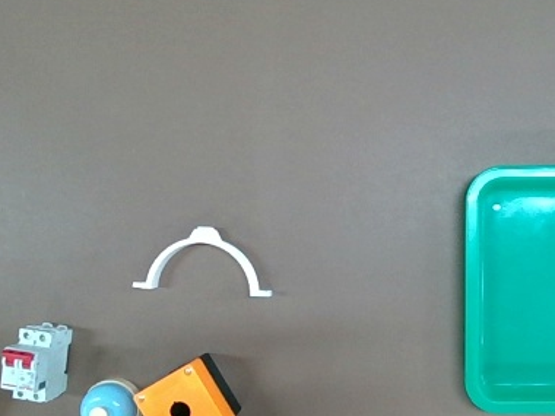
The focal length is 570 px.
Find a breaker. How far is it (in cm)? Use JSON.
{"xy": [35, 361], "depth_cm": 58.0}
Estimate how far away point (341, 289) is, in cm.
63.1
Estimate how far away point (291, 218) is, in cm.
62.7
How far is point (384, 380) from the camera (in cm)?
63.8
